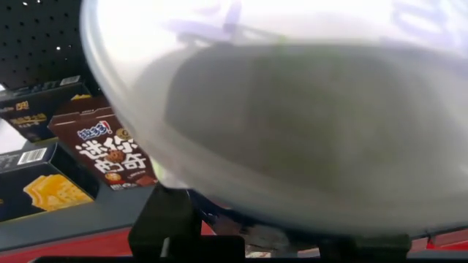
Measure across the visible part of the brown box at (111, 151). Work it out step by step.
Actual size ≈ 14.7 cm
Opposite edges: (68, 103), (141, 185)
Size in pixels = √((141 - 68)² + (185 - 103)²) = 110 px
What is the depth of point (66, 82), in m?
0.386
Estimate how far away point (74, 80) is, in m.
0.386
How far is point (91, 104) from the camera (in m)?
0.271
